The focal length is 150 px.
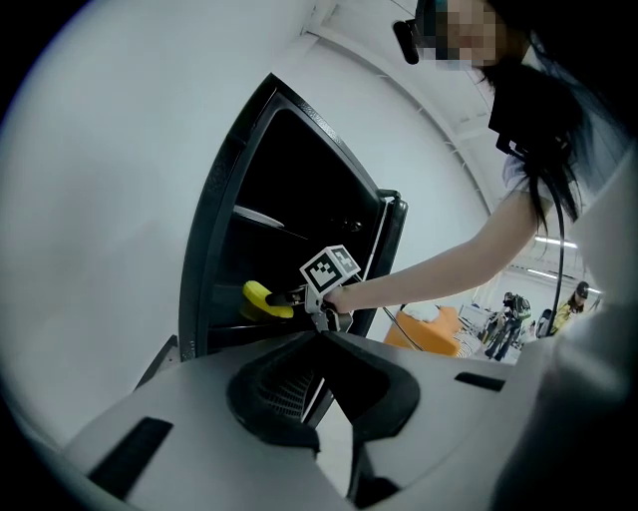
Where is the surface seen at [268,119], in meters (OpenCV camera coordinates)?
(-0.057, -0.152, 0.130)

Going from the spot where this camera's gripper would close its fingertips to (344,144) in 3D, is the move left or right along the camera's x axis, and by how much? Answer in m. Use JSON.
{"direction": "right", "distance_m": 0.034}

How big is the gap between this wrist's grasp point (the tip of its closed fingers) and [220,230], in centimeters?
13.5

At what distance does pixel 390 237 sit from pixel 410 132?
62.61 inches

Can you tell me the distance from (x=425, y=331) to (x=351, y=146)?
1695 mm

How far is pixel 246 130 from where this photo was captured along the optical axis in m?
0.119

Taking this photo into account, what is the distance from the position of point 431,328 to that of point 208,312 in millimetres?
1641

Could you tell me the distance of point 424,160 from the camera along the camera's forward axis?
1.233 metres

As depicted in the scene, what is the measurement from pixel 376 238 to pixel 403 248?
111.0 cm

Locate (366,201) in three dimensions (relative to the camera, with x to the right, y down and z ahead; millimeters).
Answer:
(114, -134, 351)

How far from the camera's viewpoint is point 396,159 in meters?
1.110

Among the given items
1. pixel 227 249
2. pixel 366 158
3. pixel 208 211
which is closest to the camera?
pixel 208 211

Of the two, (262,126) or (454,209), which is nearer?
(262,126)

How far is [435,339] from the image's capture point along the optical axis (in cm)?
104.5

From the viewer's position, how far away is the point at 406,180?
3.879 ft

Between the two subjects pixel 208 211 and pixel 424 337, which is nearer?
pixel 208 211

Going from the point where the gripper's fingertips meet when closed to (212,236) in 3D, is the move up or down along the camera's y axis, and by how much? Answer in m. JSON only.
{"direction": "up", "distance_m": 0.072}

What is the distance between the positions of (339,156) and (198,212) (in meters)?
0.218

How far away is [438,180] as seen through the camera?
4.427 ft

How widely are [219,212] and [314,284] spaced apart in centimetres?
18.3

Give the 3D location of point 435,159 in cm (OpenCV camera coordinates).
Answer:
(130.9, -109.5, 129.4)

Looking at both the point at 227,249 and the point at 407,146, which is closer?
the point at 227,249

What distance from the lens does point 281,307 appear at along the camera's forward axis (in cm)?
34.2

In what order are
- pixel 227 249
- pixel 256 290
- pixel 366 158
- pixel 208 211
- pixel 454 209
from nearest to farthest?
pixel 208 211
pixel 256 290
pixel 227 249
pixel 366 158
pixel 454 209

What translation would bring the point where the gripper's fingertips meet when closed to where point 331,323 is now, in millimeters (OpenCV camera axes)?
(15, 83, 173)

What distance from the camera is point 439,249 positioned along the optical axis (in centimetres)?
151.7

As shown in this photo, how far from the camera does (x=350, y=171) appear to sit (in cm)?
25.4
